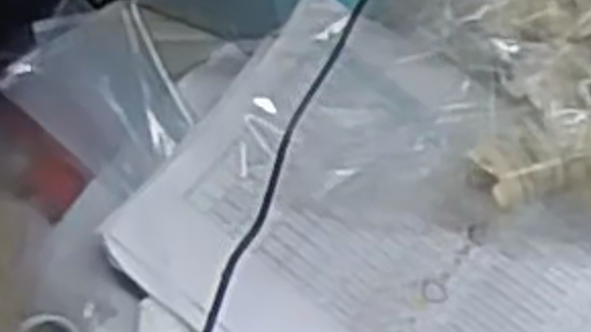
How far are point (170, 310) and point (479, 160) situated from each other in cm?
19.0

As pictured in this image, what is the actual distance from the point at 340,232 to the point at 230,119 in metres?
0.096

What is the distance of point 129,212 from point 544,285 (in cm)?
24.1

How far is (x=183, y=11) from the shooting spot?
94.2 cm

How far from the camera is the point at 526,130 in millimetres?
696

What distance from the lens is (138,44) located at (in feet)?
2.702

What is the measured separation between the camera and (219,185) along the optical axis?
0.745 metres

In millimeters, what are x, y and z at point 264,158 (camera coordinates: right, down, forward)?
(-18, -4, 746)

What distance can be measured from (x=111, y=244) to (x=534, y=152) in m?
0.243

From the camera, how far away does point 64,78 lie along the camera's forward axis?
2.634 feet

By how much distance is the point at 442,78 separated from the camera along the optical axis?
0.735 meters

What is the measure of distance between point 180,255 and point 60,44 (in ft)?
0.586

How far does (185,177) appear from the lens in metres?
0.748

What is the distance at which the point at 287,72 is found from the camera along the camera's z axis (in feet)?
2.509

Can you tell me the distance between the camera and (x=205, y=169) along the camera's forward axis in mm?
749

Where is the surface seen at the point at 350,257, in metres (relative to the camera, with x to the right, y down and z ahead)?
(0.032, 0.053, 0.736)

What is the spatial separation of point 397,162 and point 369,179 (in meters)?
0.021

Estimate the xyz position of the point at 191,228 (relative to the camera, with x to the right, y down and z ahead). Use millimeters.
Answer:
(-59, 36, 731)
